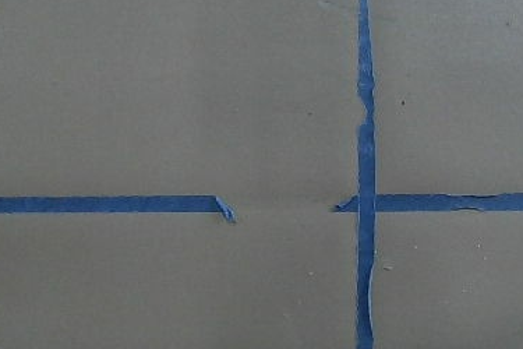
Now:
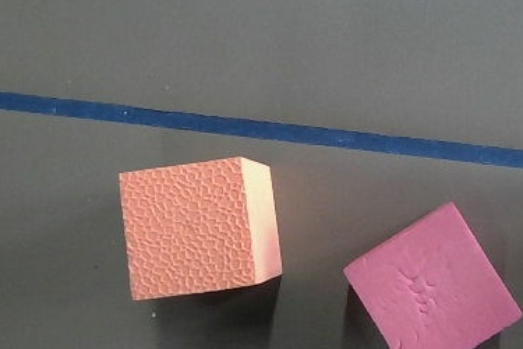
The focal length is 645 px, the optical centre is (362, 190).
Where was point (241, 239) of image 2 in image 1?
out of view
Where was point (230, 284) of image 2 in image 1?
out of view
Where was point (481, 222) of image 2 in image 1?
out of view
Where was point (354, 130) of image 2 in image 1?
out of view
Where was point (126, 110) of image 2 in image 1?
out of view
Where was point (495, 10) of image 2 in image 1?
out of view
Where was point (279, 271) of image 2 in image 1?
out of view
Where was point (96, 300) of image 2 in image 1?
out of view
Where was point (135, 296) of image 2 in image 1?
out of view
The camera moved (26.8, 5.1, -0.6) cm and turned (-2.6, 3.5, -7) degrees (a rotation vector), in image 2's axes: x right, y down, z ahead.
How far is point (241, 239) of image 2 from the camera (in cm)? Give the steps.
Same point in image 1: out of view, so can't triangulate
Depth ≈ 29.7 cm
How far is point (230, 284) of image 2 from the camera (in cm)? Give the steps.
Same point in image 1: out of view, so can't triangulate
Depth ≈ 29.6 cm
